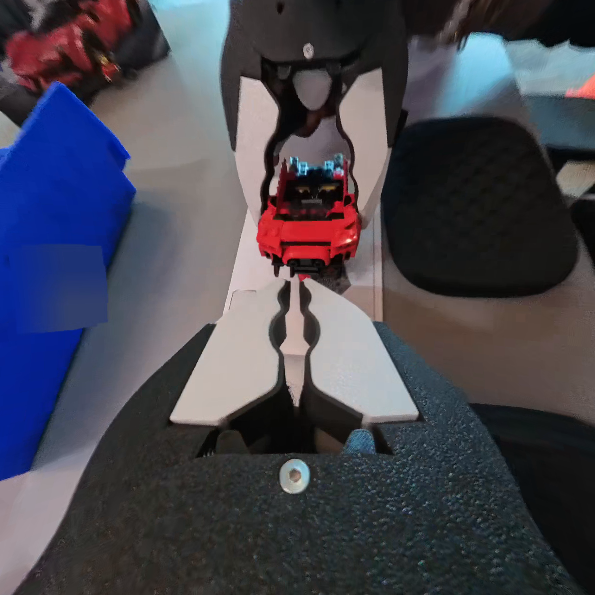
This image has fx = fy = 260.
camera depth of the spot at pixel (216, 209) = 10.3 in
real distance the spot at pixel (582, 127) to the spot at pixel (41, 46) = 26.7 in
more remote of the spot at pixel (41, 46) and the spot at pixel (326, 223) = the spot at pixel (41, 46)
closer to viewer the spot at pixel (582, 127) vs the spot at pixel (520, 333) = the spot at pixel (520, 333)
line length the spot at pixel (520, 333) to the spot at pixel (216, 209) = 10.8 in
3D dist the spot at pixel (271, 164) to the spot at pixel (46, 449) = 10.4 in
